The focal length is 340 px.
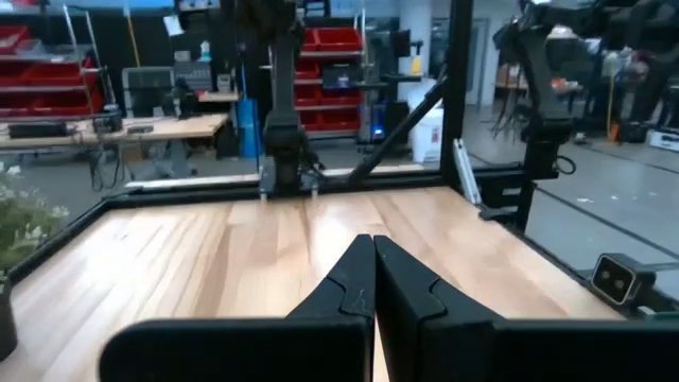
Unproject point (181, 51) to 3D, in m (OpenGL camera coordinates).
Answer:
(-2.168, 1.933, -4.610)

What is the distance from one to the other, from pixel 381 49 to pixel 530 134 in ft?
13.806

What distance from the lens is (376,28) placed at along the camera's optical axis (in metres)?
4.776

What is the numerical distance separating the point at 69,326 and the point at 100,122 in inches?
77.04

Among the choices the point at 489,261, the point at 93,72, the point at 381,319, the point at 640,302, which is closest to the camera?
the point at 381,319

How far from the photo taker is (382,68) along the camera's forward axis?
466.2cm

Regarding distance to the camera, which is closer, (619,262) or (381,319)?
(381,319)

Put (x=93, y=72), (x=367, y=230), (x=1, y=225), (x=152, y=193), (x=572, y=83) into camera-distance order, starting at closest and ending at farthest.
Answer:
1. (x=1, y=225)
2. (x=367, y=230)
3. (x=152, y=193)
4. (x=93, y=72)
5. (x=572, y=83)

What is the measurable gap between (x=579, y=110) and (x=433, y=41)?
8.241ft

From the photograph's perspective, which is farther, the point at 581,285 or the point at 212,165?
the point at 212,165

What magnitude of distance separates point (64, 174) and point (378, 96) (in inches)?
149.77

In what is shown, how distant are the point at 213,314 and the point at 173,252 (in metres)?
0.188

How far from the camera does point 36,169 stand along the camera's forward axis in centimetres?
387.0

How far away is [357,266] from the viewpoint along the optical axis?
0.082 metres

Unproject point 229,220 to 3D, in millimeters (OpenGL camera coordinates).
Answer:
(-210, -48, -639)

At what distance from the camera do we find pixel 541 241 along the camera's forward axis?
2.293 metres

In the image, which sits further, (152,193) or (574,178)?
(574,178)

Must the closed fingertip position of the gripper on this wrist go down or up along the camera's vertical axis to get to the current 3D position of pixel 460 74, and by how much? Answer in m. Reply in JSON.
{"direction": "up", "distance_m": 0.267}

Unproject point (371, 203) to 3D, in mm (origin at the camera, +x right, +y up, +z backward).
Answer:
(60, -18, -702)

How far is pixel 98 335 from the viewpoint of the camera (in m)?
0.361

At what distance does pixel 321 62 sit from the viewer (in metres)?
4.697

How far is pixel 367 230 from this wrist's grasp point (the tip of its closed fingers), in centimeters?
48.1

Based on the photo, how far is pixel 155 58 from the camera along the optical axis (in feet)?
14.996

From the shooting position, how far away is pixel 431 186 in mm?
794

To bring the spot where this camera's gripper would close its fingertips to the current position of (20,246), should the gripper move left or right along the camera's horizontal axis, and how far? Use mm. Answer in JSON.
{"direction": "left", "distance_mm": 298}

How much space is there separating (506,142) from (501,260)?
4.774 meters

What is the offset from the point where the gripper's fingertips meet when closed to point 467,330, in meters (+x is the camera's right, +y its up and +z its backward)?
(0.005, 0.002, 0.068)
